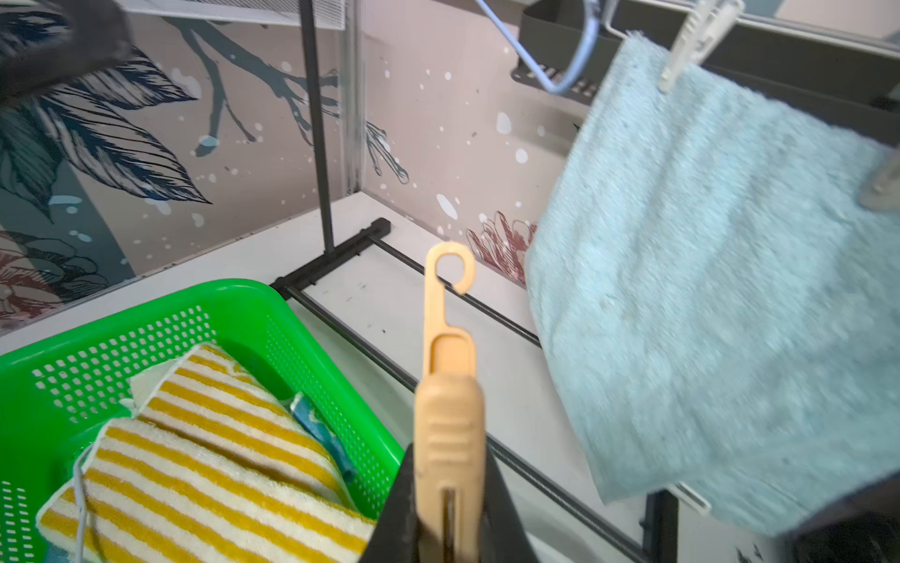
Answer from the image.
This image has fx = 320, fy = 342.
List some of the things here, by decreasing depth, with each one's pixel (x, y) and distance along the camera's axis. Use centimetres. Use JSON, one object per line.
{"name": "black metal rack", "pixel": [660, 521], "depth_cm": 34.9}
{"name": "blue patterned cloth", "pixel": [303, 410], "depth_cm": 32.3}
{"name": "yellow striped towel", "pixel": [212, 467], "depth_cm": 25.9}
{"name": "light blue towel", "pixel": [715, 304], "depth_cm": 23.6}
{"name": "white plastic clothespin", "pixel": [710, 21], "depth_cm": 21.6}

